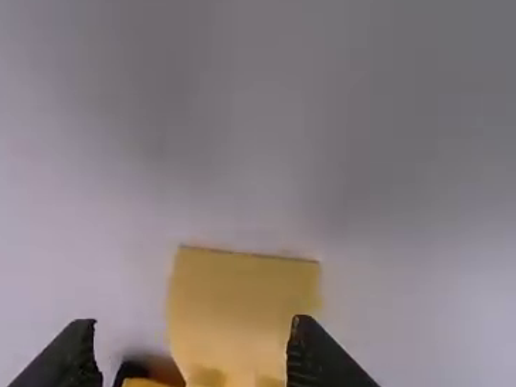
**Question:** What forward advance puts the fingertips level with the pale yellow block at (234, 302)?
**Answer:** About 1.9 cm.

